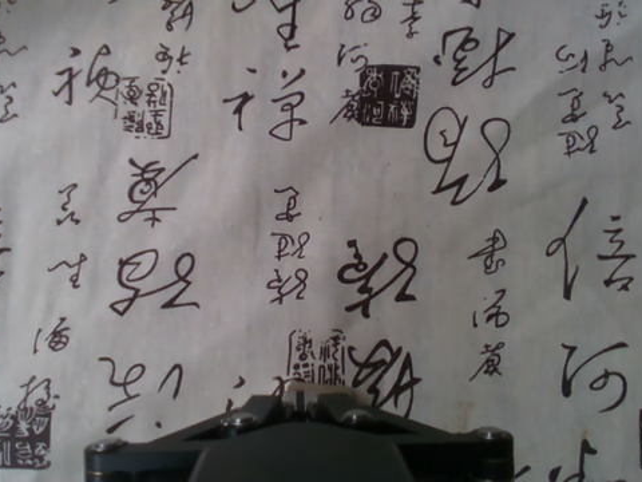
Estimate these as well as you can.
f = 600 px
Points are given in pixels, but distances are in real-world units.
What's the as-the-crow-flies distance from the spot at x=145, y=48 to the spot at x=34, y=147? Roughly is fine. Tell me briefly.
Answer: Roughly 7 centimetres in a straight line.
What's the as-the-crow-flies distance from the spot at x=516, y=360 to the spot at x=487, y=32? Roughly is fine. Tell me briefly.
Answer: Roughly 16 centimetres in a straight line.
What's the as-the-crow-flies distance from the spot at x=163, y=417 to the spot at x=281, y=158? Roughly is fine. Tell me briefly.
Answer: Roughly 14 centimetres in a straight line.
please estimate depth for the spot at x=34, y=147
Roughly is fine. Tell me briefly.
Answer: Looks like 30 centimetres.
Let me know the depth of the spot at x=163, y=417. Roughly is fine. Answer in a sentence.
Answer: That's 28 centimetres.
